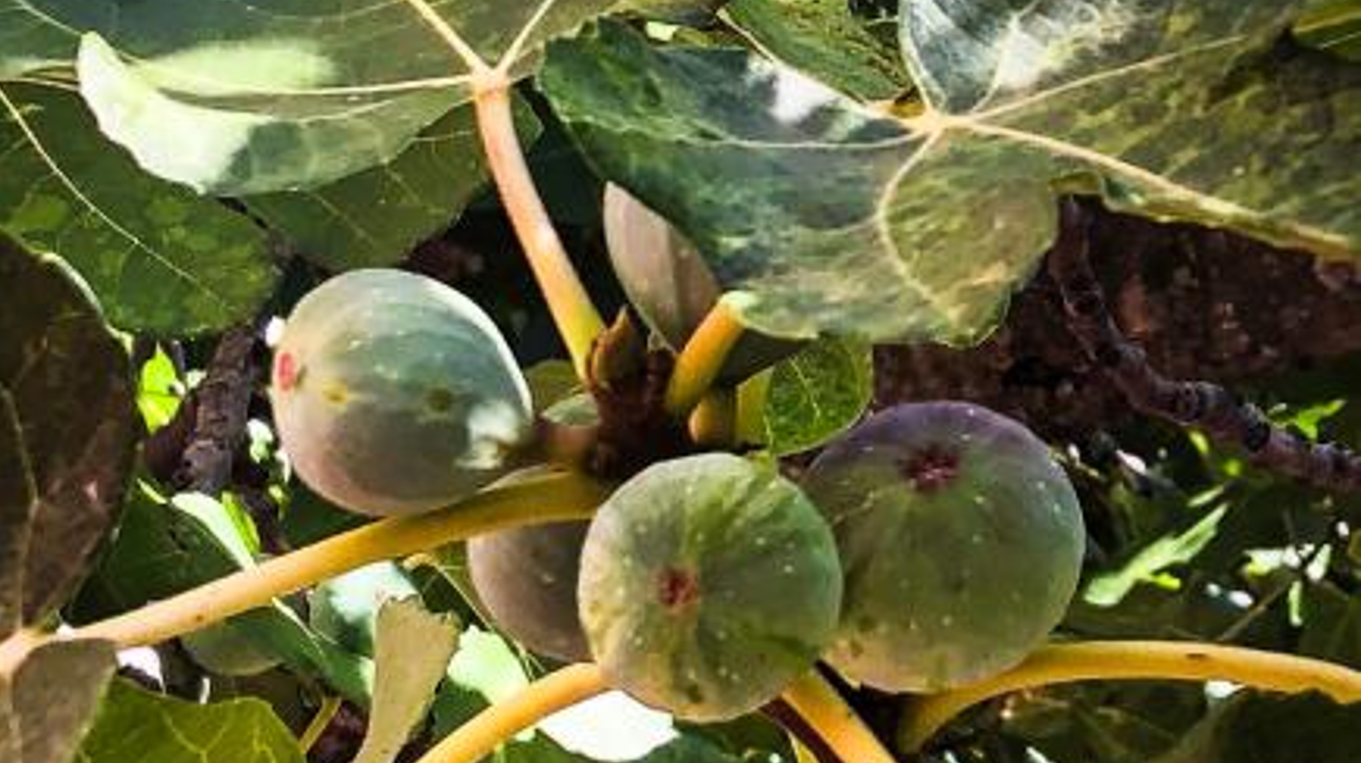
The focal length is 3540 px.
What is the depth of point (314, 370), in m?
0.56
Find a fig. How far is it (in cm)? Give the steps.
Position in the image: (946, 545)
Endpoints: (946, 404), (946, 686)
Span in the image = 686 - 404 = 282 px
True span: about 4.4 cm
Depth = focal length * true span / span in the image = 3540 * 4.4 / 282 = 55.2 cm
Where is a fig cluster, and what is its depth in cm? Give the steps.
Position in the image: (693, 526)
Endpoints: (273, 401), (1062, 614)
Span in the image = sqrt((1062 - 273)^2 + (614 - 401)^2) = 817 px
True span: about 12.8 cm
Depth = focal length * true span / span in the image = 3540 * 12.8 / 817 = 55.5 cm
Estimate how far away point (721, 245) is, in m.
0.51
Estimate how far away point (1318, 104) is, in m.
0.52
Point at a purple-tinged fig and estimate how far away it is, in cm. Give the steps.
Position in the image: (395, 395)
Endpoints: (286, 333), (514, 458)
Span in the image = sqrt((514 - 286)^2 + (458 - 333)^2) = 260 px
True span: about 4.1 cm
Depth = focal length * true span / span in the image = 3540 * 4.1 / 260 = 55.8 cm
